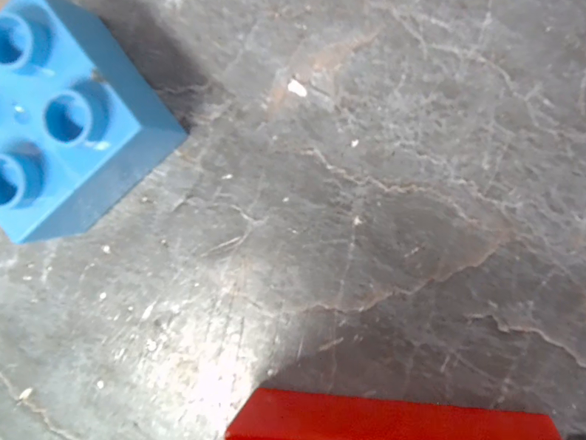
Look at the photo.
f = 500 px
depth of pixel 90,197 10.8 centimetres
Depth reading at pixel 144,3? 11.5 centimetres
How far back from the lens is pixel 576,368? 9.8 centimetres
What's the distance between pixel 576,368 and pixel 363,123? 6.7 centimetres
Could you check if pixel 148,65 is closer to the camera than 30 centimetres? Yes
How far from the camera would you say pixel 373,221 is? 10.6 centimetres
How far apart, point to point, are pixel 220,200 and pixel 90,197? 2.5 centimetres
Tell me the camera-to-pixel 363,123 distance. 10.5 centimetres
